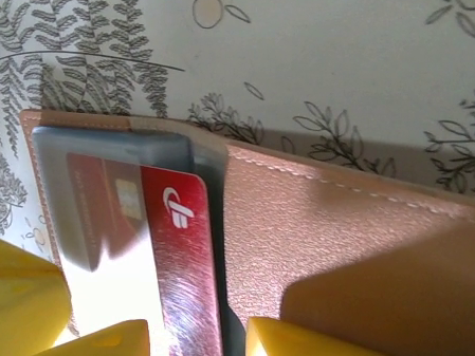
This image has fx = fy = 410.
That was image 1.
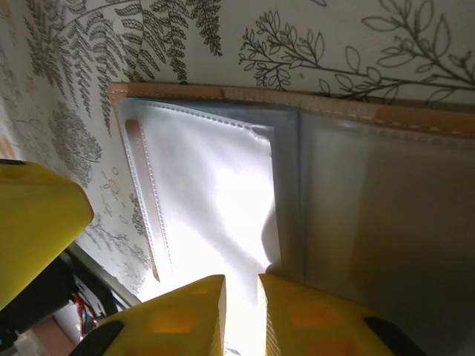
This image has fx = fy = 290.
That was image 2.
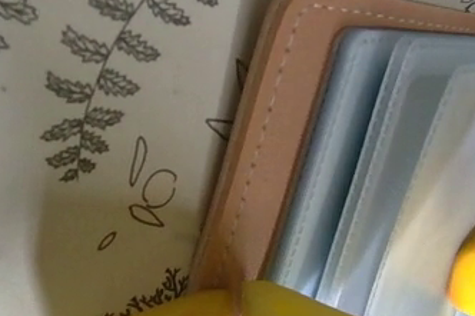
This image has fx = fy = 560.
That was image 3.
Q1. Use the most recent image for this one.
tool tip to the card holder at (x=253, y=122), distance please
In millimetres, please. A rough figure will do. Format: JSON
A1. {"answer_mm": 35}

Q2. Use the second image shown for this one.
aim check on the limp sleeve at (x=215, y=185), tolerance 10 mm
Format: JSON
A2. {"answer": false}

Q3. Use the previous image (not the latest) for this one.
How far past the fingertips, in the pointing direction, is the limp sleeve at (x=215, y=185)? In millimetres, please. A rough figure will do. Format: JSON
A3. {"answer_mm": 17}

